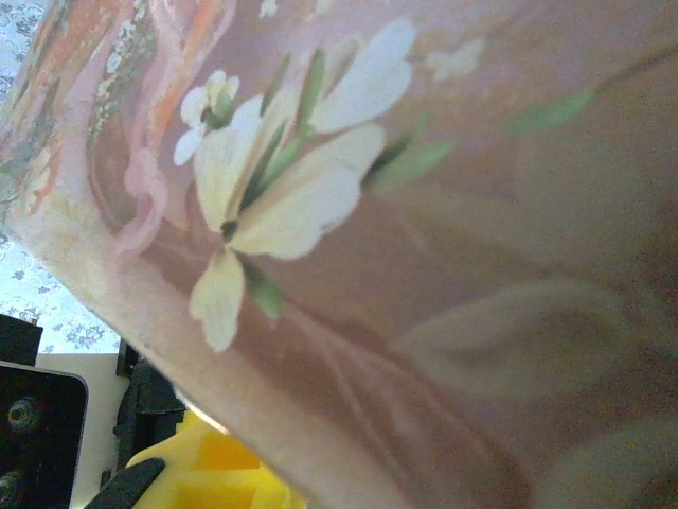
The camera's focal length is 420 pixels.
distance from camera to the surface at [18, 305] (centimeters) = 55.2
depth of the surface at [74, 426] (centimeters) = 12.2
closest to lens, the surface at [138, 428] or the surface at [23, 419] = surface at [23, 419]
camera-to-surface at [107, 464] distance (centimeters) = 14.2
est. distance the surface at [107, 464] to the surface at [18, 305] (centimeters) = 54.2
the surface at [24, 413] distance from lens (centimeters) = 11.0
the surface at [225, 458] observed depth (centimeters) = 6.4
